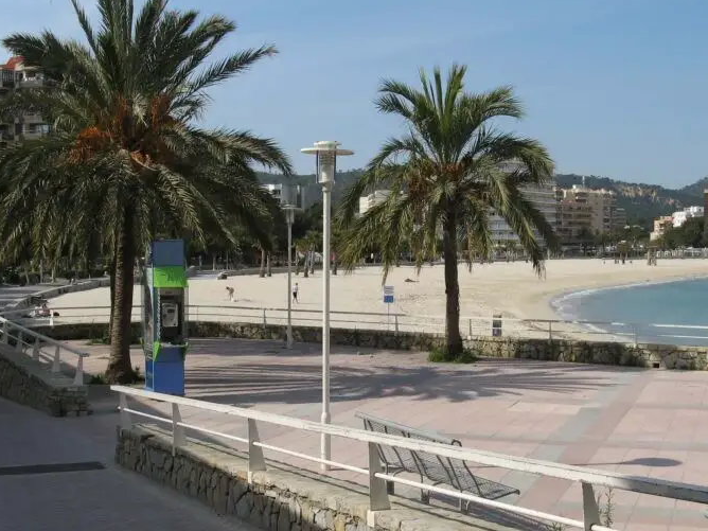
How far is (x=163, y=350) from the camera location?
1567 cm

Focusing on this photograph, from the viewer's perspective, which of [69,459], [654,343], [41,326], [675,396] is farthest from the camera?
[41,326]

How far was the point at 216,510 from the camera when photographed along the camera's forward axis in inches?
330

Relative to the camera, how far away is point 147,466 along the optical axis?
396 inches

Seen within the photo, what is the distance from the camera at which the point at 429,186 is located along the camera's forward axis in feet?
73.8

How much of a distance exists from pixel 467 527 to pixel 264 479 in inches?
92.1

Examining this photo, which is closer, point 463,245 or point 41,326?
point 463,245

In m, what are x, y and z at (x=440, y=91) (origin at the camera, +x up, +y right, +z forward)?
(4.07, 2.02, 23.02)

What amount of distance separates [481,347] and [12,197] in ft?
40.8

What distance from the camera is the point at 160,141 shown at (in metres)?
18.2

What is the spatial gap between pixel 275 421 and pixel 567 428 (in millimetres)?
7368

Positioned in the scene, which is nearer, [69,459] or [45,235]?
[69,459]

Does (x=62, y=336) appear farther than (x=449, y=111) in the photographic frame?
Yes

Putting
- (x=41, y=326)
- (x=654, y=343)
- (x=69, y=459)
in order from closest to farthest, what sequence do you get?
(x=69, y=459) → (x=654, y=343) → (x=41, y=326)

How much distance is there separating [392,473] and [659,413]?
24.1 feet

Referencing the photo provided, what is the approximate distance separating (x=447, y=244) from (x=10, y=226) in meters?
9.70

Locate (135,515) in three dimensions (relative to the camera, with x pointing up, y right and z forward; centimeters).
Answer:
(-215, -188, 840)

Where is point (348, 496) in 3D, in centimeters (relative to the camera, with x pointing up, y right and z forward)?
(-160, -4, 676)

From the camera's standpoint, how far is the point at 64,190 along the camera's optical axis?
1783 cm

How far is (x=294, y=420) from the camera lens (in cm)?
719

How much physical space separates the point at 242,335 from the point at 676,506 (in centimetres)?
2327

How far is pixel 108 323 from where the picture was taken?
106 feet

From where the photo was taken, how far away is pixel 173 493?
927cm
